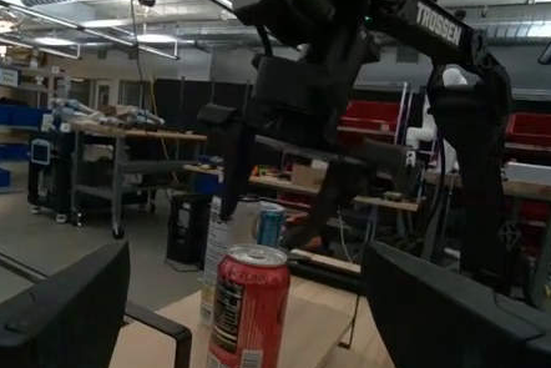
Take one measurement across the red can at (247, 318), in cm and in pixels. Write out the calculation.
Real size ≈ 5.9 cm
Endpoints: (213, 313), (281, 323)
Apparent size = √((281 - 213)² + (323 - 313)²) = 69 px
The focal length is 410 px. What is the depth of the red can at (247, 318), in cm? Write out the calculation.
Depth = focal length × real size / apparent size = 410 × 5.9 / 69 = 35.1 cm
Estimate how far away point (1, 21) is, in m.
4.951
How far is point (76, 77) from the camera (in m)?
5.000
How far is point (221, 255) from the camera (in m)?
0.453
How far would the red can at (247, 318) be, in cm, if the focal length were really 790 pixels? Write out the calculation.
Depth = focal length × real size / apparent size = 790 × 5.9 / 69 = 67.6 cm
